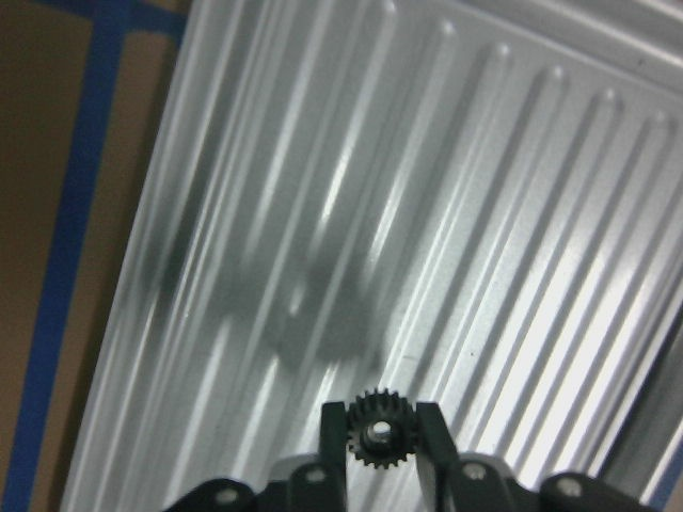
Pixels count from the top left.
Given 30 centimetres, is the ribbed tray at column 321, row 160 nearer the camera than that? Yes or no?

yes

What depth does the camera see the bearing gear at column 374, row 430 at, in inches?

5.9 inches

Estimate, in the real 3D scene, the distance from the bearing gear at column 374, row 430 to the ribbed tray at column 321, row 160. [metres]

0.086 metres

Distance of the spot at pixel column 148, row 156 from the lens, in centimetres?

15.9 centimetres

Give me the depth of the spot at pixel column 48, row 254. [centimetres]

16.4 centimetres

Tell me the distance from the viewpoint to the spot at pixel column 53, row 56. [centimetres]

15.2 centimetres

